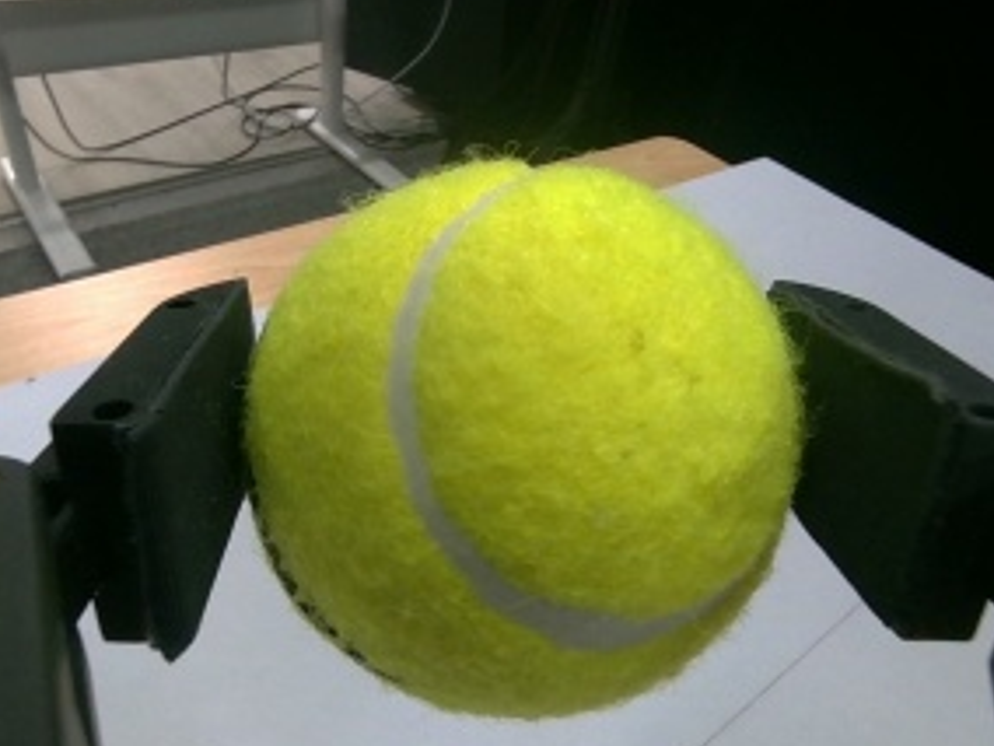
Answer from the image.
[request] What's the actual width across the yellow-green tennis ball?
[reply] 2.1 inches
[request] How far into the scene is the yellow-green tennis ball, counting from the camera?
[reply] 2.4 inches
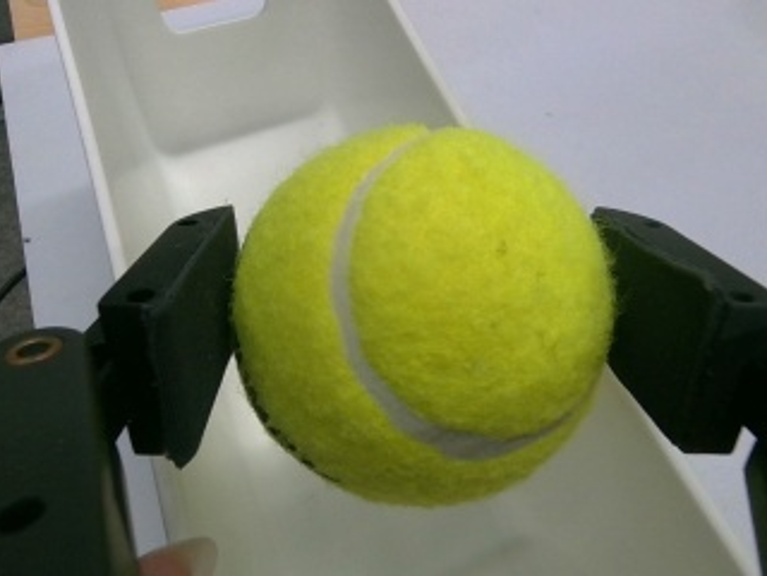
[request] What's the actual width across the tennis ball near 423,284?
[reply] 2.1 inches
[request] How far into the scene is the tennis ball near 423,284, counting from the camera?
[reply] 2.4 inches
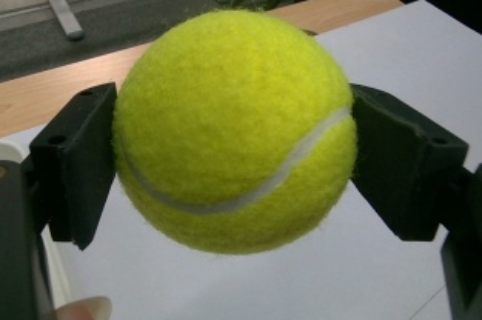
[request] How far into the scene is the tennis ball, counting from the camera?
[reply] 2.4 inches
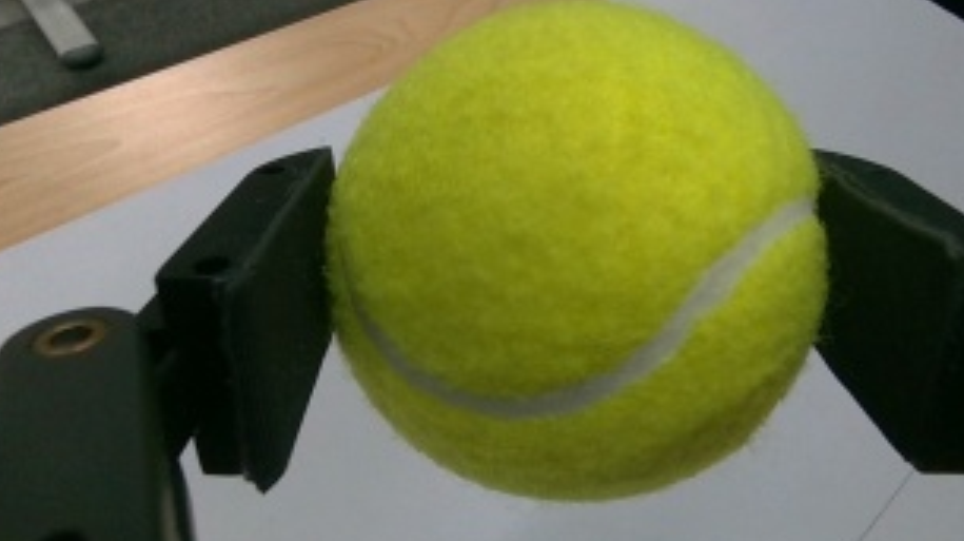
[request] How far into the scene is the yellow-green tennis ball, counting from the camera?
[reply] 2.4 inches
